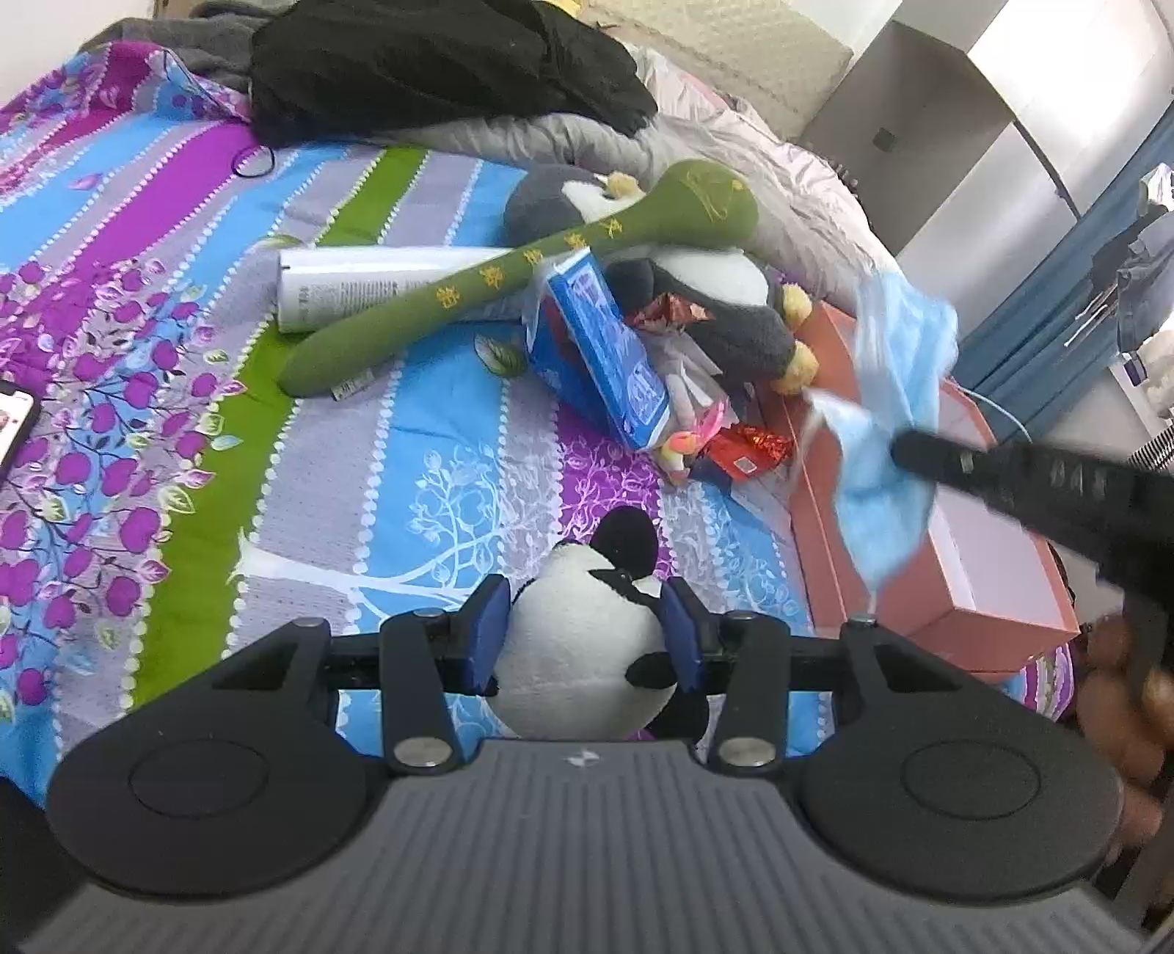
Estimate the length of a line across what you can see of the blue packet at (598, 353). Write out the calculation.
Actual span ≈ 7.6 cm
Edge pixels: (547, 382), (635, 333)
Span in pixels = √((635 - 547)² + (382 - 333)²) = 101 px
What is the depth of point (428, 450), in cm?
33.7
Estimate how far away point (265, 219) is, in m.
0.383
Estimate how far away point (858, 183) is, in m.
1.913
